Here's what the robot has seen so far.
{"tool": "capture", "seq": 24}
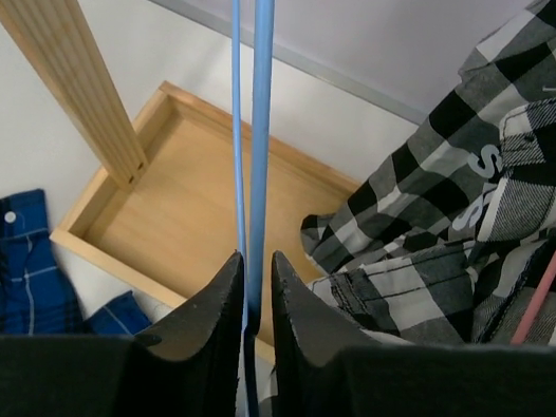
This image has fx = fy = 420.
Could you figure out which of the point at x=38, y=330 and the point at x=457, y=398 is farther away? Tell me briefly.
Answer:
My answer is the point at x=38, y=330.
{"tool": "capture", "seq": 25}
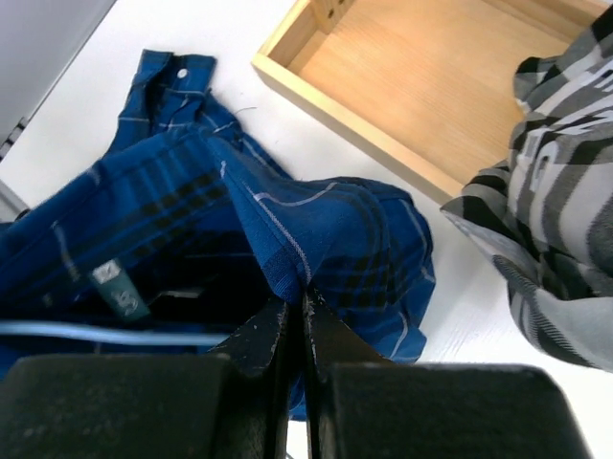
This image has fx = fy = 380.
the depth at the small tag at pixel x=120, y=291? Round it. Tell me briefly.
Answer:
About 16cm from the camera.
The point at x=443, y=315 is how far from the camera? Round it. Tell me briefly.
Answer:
Somewhere near 39cm.
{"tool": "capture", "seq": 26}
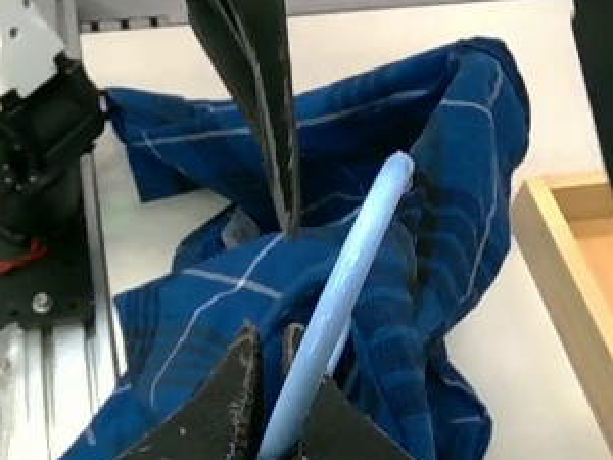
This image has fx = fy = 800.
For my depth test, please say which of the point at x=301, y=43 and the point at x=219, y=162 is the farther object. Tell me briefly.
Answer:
The point at x=301, y=43 is further away.
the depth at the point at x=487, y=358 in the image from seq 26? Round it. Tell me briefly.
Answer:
Maybe 59cm.
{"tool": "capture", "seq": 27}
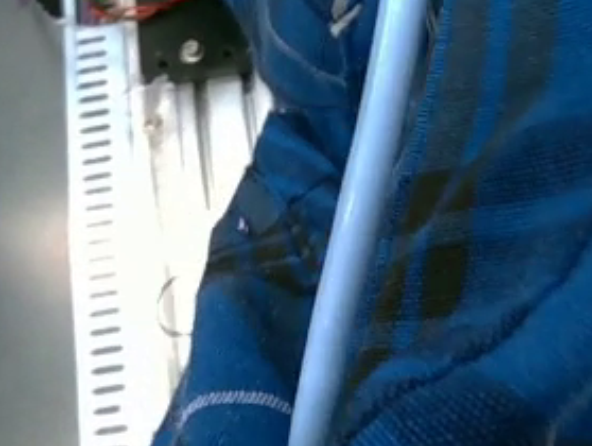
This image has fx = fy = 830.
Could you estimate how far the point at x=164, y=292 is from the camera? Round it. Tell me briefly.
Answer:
Its depth is about 47cm.
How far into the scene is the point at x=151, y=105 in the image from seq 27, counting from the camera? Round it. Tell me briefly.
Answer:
52cm or so.
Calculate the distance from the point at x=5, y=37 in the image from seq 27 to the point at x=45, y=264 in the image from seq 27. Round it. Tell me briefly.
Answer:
Around 17cm, point to point.
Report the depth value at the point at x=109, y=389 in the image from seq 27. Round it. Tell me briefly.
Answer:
Approximately 45cm.
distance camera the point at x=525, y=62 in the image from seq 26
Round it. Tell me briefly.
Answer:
Close to 81cm.
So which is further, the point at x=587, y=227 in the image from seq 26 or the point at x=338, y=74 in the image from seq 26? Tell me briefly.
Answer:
My answer is the point at x=338, y=74 in the image from seq 26.
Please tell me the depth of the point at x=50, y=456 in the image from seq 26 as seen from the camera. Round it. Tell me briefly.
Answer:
Looks like 51cm.
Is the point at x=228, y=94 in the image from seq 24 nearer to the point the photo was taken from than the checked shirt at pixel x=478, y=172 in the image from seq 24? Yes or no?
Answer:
No
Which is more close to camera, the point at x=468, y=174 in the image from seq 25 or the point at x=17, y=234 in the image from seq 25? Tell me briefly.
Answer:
The point at x=17, y=234 in the image from seq 25, by the look of it.
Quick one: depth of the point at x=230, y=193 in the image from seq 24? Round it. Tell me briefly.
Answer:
The point at x=230, y=193 in the image from seq 24 sits about 54cm away.
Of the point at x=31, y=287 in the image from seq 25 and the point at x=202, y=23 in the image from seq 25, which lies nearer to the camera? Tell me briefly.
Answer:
The point at x=31, y=287 in the image from seq 25 is nearer the lens.
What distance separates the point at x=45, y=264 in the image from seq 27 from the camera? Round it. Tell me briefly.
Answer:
48cm.
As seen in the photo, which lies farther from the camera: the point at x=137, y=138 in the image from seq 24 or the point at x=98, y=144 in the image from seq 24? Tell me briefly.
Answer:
The more distant is the point at x=137, y=138 in the image from seq 24.
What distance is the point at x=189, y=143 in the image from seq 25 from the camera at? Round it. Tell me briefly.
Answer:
The point at x=189, y=143 in the image from seq 25 sits about 18cm away.
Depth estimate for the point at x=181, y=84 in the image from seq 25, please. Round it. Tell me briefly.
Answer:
Maybe 50cm.
